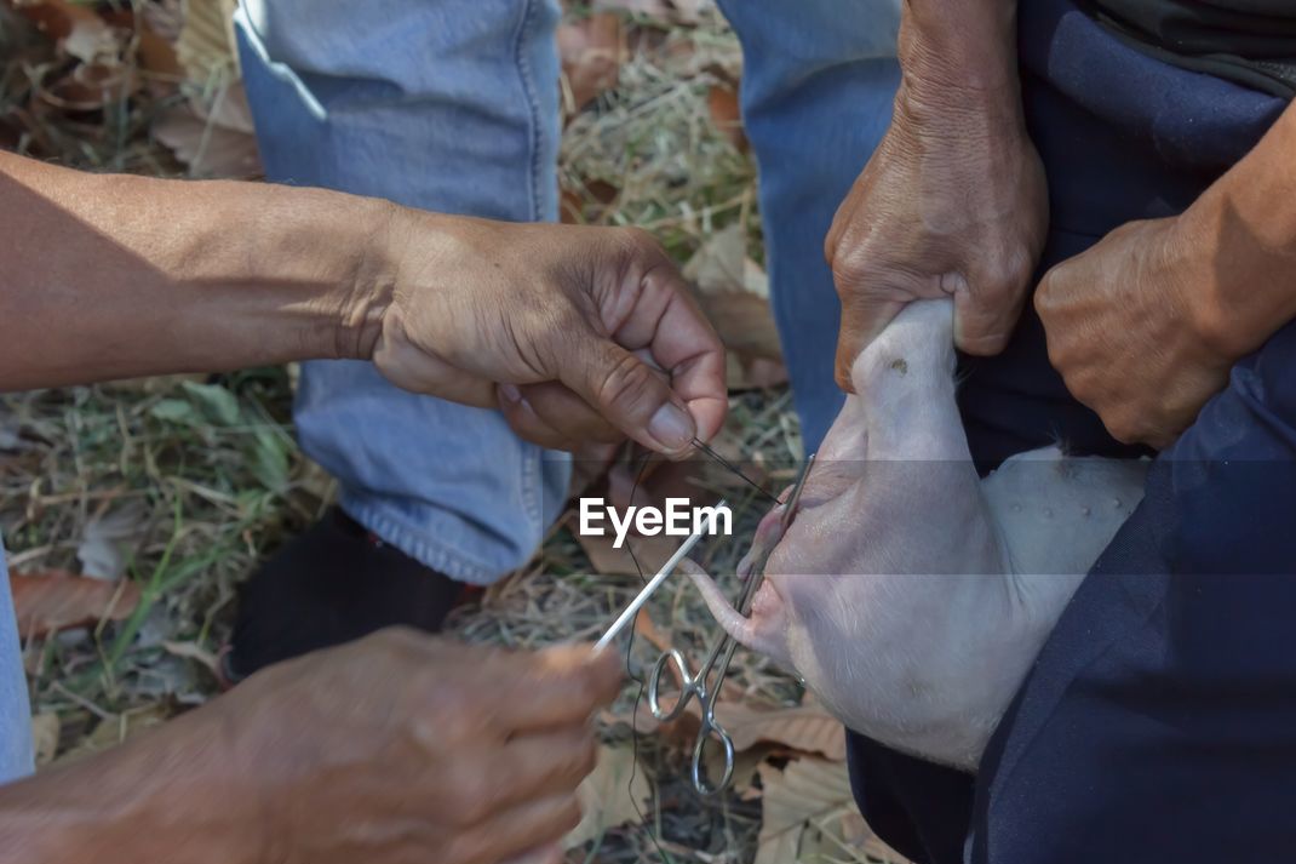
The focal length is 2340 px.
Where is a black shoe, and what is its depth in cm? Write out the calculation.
Pixel: (332, 595)
Endpoints: (233, 629), (463, 582)
Size in pixels = √((463 − 233)² + (629 − 582)²) = 235 px
Physical size ≈ 11.4 cm
Depth = focal length × physical size ÷ size in pixels = 2340 × 11.4 ÷ 235 = 113.5 cm
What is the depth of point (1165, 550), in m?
0.737
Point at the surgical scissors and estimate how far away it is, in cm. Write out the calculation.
Pixel: (717, 658)
Endpoints: (695, 789), (803, 459)
Size in pixels = √((803 − 695)² + (789 − 459)²) = 347 px
Physical size ≈ 12.7 cm
Depth = focal length × physical size ÷ size in pixels = 2340 × 12.7 ÷ 347 = 85.6 cm
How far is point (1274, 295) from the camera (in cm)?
71.2
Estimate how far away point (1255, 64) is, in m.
0.735
